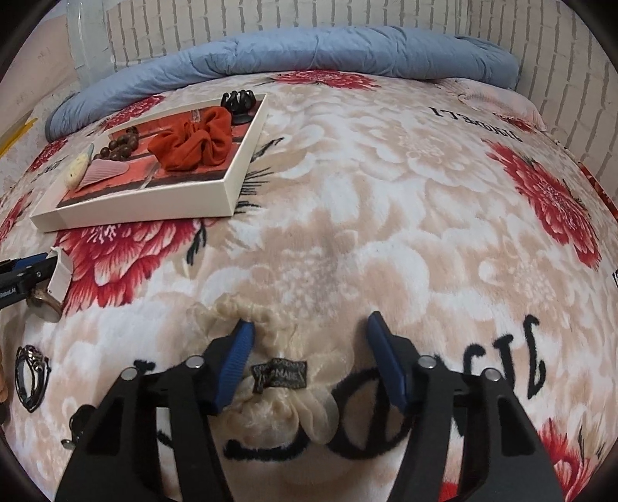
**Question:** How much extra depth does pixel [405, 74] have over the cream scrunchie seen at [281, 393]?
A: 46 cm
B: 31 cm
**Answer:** A

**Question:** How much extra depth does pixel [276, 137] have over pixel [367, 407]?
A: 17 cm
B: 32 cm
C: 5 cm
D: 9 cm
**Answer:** A

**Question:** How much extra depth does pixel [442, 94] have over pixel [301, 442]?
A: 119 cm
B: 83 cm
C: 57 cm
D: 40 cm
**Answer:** D

